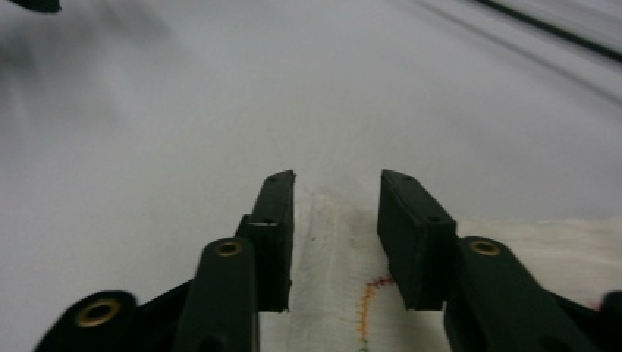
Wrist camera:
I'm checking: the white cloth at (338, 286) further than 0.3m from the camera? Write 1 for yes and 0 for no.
0
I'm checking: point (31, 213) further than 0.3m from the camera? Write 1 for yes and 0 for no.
0
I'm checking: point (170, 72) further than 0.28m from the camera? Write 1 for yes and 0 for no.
0
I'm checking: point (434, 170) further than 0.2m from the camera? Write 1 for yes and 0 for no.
0
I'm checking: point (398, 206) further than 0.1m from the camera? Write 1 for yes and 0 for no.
0
